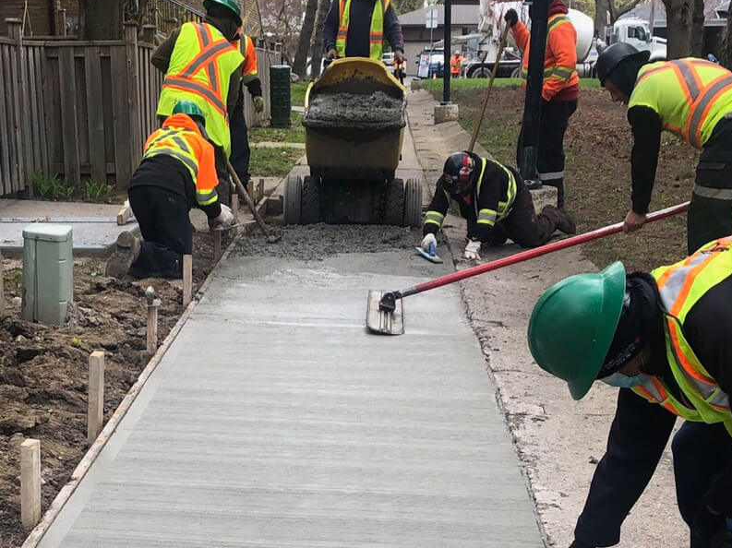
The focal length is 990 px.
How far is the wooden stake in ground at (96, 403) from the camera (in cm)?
400.4
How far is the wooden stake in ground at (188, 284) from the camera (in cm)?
588.3
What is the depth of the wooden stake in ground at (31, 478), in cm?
335.2
